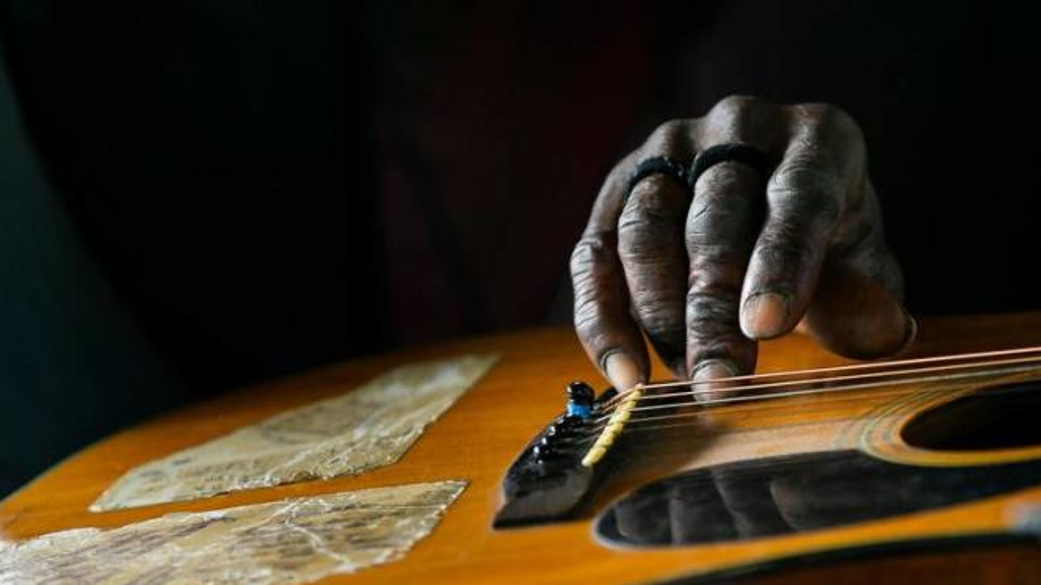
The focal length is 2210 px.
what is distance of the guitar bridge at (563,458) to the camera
34.8 inches

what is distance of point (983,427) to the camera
34.9 inches

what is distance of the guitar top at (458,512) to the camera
34.0 inches

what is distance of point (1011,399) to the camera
34.6 inches

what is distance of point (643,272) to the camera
40.9 inches

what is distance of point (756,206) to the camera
40.7 inches

